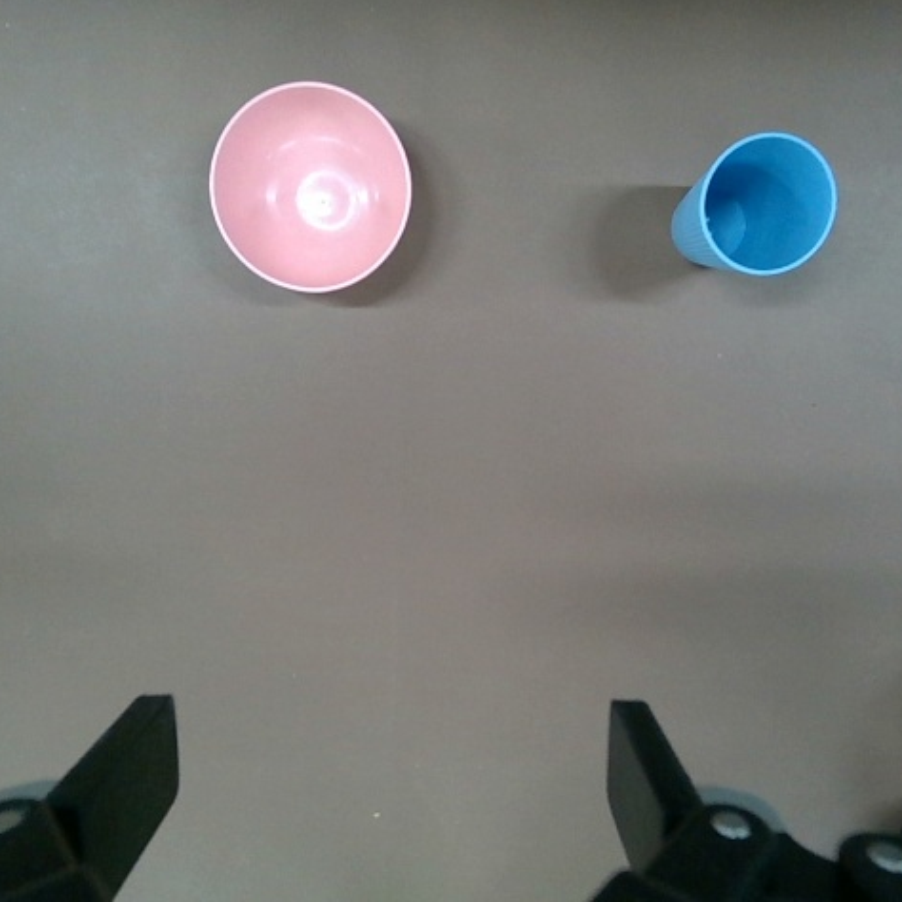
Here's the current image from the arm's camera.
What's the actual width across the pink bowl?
13.5 cm, roughly.
